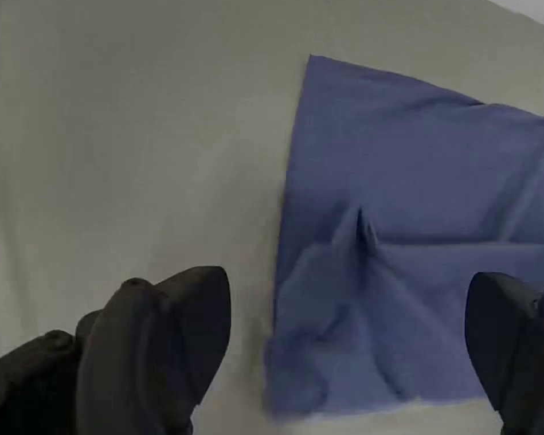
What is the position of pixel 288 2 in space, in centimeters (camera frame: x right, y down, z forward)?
(1.2, -32.1, 41.6)

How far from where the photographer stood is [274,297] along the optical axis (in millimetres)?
222

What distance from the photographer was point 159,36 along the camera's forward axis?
0.341m

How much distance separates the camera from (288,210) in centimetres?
25.2

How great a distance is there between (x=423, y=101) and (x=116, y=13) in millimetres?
420

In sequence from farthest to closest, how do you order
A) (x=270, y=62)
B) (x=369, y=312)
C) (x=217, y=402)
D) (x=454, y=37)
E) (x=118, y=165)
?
(x=454, y=37) → (x=270, y=62) → (x=118, y=165) → (x=369, y=312) → (x=217, y=402)

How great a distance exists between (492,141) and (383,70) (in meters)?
0.155

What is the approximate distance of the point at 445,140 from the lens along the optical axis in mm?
294

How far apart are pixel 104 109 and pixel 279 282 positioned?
225 mm

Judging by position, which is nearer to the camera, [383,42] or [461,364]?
[461,364]

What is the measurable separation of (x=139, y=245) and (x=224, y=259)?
6.3 centimetres

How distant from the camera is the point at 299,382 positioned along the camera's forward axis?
198mm

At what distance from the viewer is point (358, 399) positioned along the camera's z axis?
0.194 m

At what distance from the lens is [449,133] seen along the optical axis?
0.298m

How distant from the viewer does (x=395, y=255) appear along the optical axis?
0.231 m

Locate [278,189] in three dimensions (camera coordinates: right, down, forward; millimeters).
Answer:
(5, -22, 260)

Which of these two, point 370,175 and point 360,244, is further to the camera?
point 370,175

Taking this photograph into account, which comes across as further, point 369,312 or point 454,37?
point 454,37

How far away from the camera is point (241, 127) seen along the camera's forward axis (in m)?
0.286

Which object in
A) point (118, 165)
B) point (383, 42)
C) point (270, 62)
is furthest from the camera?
point (383, 42)

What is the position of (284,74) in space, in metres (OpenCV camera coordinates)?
(0.009, -0.153, 0.327)

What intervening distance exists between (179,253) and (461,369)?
0.711ft

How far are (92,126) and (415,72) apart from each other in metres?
0.380
